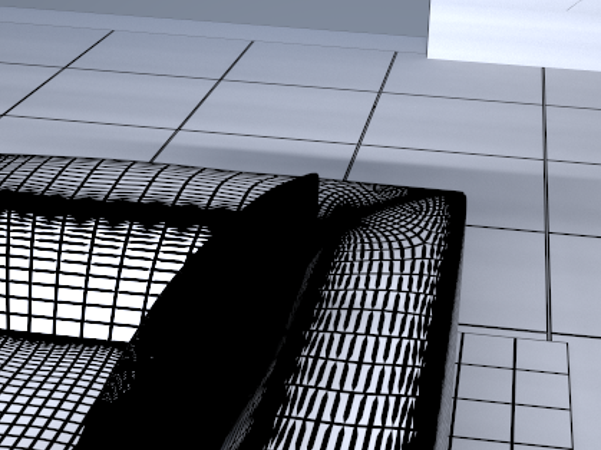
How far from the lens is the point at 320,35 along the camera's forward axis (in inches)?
213

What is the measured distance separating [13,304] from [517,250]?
5.11ft

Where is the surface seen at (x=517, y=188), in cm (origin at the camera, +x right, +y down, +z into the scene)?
(65, -11, 377)

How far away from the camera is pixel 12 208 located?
216 centimetres

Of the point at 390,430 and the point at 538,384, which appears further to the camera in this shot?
the point at 538,384

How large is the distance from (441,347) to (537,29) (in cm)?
350

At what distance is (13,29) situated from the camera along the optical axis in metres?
5.34

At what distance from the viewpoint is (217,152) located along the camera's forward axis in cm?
400

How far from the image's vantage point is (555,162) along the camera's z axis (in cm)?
399

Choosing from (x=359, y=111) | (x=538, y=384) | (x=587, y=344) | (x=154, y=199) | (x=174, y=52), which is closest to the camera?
(x=154, y=199)

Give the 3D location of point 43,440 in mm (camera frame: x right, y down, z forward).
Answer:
(-381, 320, 1921)

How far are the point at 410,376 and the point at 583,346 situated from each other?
1.34 metres

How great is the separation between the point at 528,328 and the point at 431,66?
224cm

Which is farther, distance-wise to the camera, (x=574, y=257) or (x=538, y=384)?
(x=574, y=257)

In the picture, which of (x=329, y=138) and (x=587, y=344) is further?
(x=329, y=138)

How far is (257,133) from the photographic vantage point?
4175 mm

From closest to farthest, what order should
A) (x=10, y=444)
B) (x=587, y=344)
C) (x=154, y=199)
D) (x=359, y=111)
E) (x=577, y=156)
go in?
(x=10, y=444) < (x=154, y=199) < (x=587, y=344) < (x=577, y=156) < (x=359, y=111)

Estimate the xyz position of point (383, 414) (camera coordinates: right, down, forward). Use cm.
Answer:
(10, 23, 154)

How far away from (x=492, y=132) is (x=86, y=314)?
234cm

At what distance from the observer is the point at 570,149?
4113 mm

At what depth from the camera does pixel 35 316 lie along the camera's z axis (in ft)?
7.29

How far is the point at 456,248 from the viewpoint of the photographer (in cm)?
201

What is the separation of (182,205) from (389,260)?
40cm
